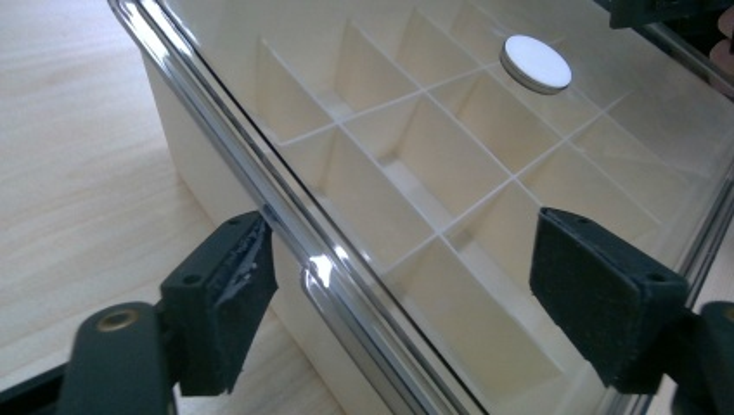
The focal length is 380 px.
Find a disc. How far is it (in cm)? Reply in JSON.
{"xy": [537, 63], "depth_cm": 17.3}
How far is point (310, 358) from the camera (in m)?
0.144
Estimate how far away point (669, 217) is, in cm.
19.3
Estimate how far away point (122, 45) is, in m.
0.214
